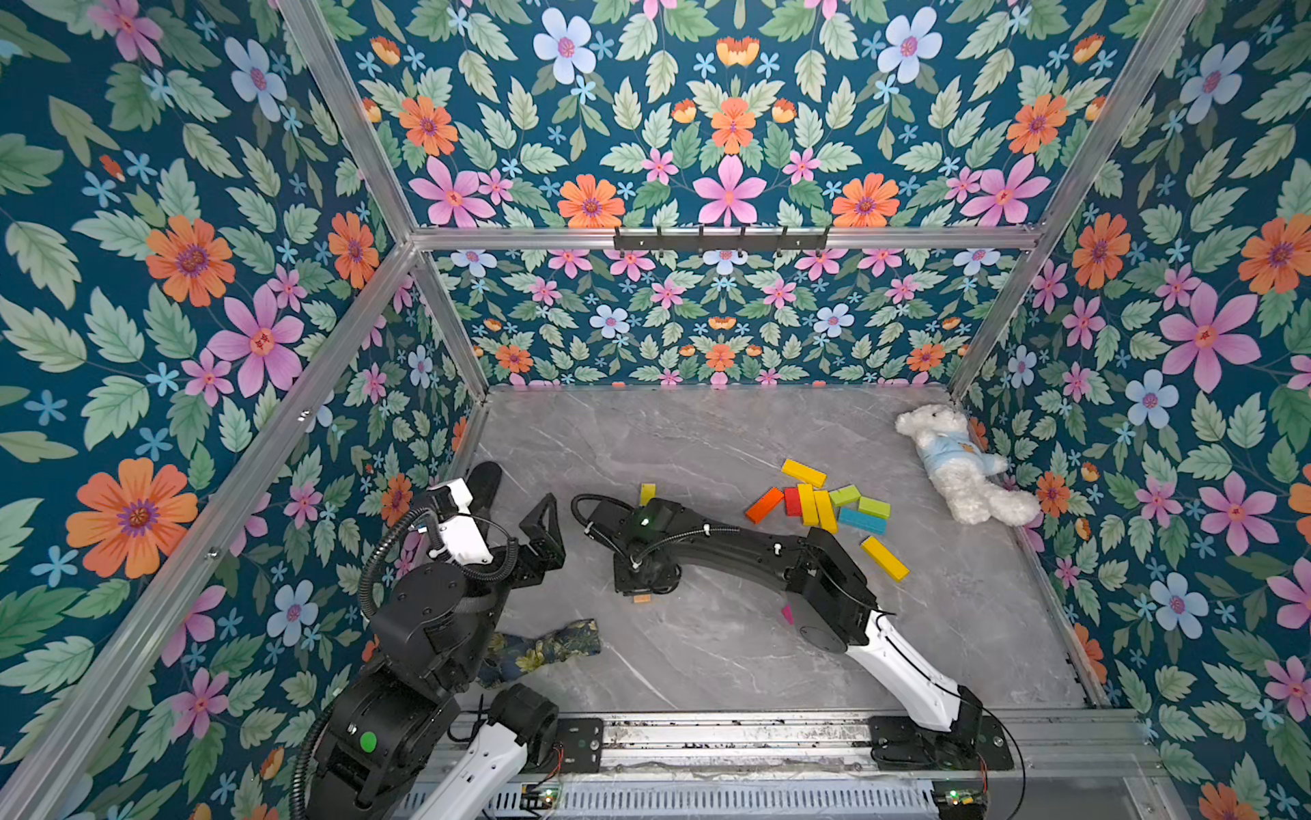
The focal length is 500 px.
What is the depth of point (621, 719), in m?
0.784
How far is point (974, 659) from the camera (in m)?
0.834
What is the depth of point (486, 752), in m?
0.609
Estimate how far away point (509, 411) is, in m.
1.190
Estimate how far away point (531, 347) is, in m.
1.168
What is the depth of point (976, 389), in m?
1.207
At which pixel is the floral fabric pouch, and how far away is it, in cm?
(506, 657), 79.8 cm
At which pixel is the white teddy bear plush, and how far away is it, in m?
(954, 458), 0.985 m
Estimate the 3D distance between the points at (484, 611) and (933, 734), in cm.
59.1
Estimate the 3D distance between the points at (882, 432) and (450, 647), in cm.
98.0
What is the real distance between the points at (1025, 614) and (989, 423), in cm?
44.7
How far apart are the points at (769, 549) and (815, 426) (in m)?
0.615
